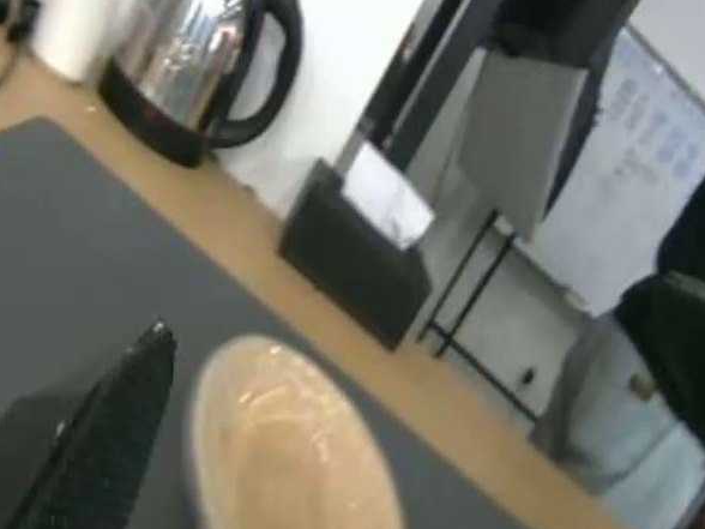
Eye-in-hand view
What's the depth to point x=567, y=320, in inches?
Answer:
119.4 in
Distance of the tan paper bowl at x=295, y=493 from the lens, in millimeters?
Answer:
400 mm
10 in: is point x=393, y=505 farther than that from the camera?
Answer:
Yes
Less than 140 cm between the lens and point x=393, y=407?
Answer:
Yes
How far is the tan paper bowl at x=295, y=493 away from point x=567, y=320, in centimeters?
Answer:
288.2 cm
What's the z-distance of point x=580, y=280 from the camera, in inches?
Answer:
112.5 in
